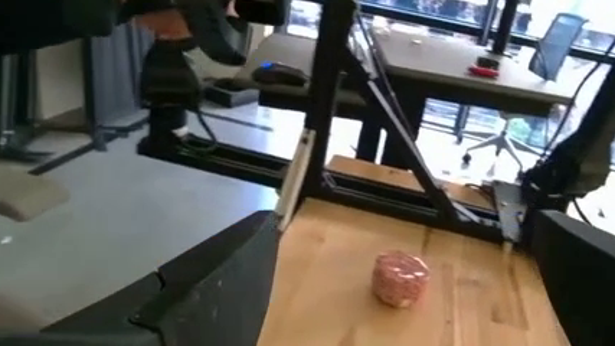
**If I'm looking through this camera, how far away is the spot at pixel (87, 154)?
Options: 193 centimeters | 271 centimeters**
271 centimeters

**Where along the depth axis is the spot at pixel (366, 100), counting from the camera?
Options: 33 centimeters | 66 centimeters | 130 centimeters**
66 centimeters

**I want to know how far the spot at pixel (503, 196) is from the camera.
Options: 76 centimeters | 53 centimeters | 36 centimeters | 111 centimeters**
76 centimeters

